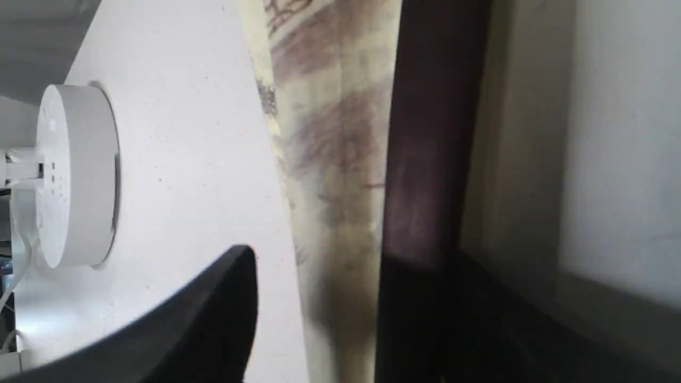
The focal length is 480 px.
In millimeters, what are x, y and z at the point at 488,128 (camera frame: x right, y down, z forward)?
(33, -8, 113)

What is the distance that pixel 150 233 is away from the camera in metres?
0.29

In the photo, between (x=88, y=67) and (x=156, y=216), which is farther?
(x=88, y=67)

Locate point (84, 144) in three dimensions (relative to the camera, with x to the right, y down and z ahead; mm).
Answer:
(-175, -12, 326)

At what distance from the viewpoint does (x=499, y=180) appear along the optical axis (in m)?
0.11

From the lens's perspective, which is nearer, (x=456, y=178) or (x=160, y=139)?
(x=456, y=178)

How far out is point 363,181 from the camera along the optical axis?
12.2 cm

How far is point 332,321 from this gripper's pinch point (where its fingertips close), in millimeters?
11

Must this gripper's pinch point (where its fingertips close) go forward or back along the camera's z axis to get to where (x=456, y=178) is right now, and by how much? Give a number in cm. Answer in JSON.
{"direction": "back", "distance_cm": 2.0}

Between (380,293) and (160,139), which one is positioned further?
(160,139)

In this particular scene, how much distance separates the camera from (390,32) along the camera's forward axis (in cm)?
12.2

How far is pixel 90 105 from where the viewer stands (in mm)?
344

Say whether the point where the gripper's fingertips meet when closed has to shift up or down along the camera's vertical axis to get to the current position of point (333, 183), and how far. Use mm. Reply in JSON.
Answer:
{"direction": "up", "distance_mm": 24}

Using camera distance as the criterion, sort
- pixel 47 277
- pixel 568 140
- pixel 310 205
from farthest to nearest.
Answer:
pixel 47 277
pixel 310 205
pixel 568 140

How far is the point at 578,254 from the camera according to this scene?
98 millimetres

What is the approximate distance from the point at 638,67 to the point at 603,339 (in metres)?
0.05

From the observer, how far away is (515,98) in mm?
107

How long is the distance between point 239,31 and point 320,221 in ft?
0.36

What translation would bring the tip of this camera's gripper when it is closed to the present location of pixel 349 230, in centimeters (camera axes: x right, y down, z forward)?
(0.1, -1.2, 0.1)

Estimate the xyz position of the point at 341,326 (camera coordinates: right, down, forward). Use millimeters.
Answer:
(-1, 41, 121)

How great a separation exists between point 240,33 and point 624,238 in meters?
0.16

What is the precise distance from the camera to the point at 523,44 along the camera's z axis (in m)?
0.11

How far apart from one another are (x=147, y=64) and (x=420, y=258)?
0.24 meters

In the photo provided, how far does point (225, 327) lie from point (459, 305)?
0.05 meters

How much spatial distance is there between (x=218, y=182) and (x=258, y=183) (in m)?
0.04

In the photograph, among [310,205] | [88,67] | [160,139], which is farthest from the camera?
[88,67]

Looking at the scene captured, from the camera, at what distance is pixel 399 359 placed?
4.18 inches
